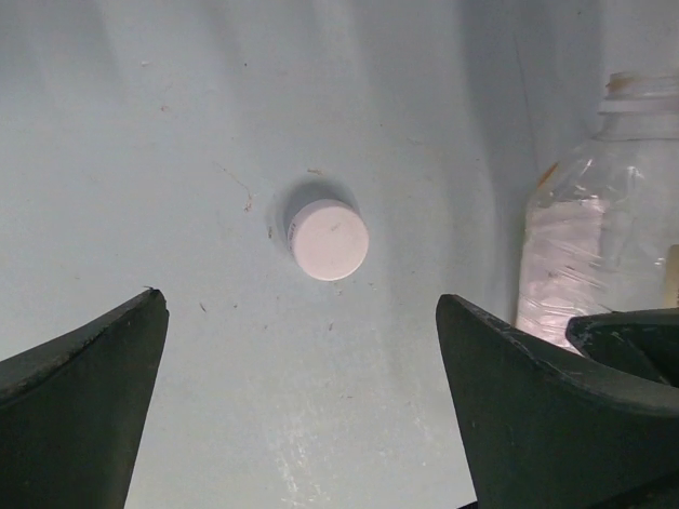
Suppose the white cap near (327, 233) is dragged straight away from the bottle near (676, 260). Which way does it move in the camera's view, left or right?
left
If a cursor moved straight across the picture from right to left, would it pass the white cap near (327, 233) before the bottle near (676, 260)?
no
